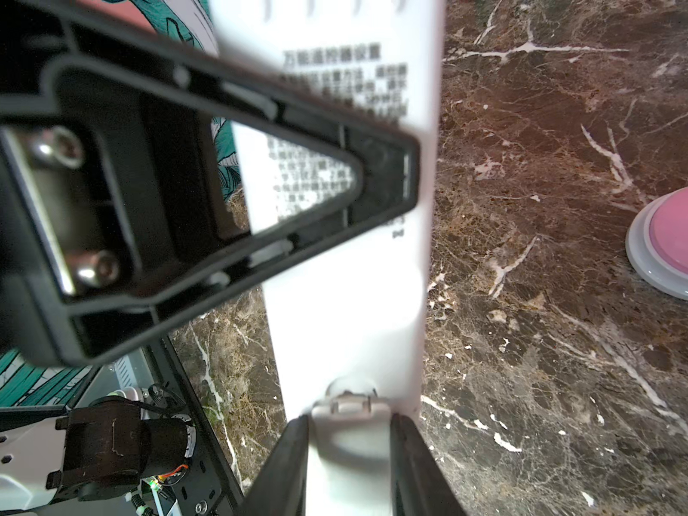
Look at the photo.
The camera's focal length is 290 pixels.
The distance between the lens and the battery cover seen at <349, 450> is 9 cm.
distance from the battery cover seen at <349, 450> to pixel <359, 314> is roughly 5 cm
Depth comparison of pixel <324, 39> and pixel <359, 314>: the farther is pixel <359, 314>.
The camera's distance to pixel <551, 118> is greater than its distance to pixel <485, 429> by 7 cm.
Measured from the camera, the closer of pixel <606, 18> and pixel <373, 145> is pixel <373, 145>.
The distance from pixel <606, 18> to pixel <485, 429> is 43 cm.
